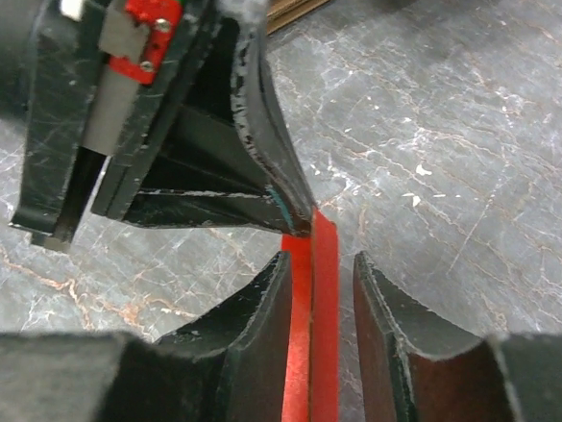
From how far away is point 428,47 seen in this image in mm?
342

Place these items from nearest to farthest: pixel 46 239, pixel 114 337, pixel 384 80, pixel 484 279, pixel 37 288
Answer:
pixel 114 337, pixel 46 239, pixel 484 279, pixel 37 288, pixel 384 80

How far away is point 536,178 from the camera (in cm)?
28.0

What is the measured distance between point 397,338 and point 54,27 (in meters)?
0.080

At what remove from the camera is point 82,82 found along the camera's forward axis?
0.273 ft

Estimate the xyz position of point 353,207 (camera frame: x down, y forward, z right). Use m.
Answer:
(-0.003, 0.283, 0.050)

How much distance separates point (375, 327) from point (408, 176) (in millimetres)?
226

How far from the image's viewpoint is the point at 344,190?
28.9cm

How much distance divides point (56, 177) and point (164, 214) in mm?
49

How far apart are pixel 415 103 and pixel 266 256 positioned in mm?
168

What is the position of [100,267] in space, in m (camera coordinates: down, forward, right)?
(0.036, 0.280, -0.115)

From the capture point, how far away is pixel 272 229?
17.5cm

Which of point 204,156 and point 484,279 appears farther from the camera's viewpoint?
point 484,279

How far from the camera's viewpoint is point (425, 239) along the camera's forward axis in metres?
0.268

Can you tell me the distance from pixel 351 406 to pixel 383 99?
0.222 metres

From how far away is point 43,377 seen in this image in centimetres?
3.4

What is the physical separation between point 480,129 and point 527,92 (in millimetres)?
58

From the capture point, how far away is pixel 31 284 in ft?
0.918

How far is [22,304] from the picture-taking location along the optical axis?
274mm

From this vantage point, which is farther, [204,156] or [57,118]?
[204,156]

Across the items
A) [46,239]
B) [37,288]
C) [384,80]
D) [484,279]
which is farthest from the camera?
[384,80]

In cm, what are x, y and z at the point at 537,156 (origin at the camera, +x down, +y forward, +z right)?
(-4.1, 28.8, 19.1)
